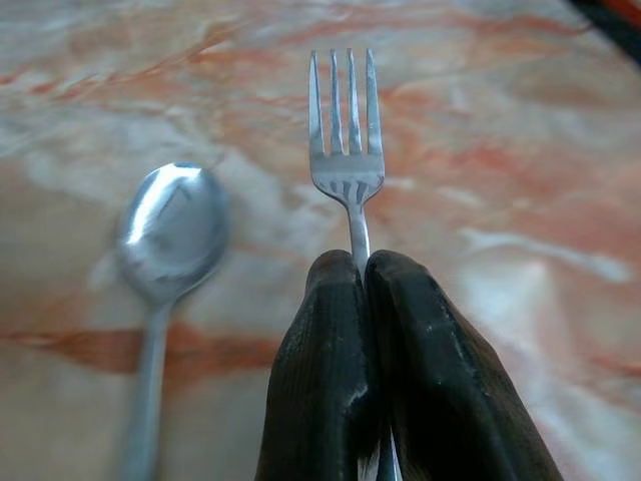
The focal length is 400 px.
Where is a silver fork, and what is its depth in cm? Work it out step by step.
Pixel: (351, 177)
Endpoints: (311, 166), (383, 162)
Size in the image = √((383 - 311)² + (166 - 162)²) = 72 px
Real size ≈ 2.5 cm
Depth = focal length × real size / size in the image = 400 × 2.5 / 72 = 13.9 cm
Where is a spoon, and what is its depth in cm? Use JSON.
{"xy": [174, 229], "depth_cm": 13.5}
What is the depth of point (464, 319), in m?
0.069
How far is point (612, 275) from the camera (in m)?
0.156
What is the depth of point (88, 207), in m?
0.156
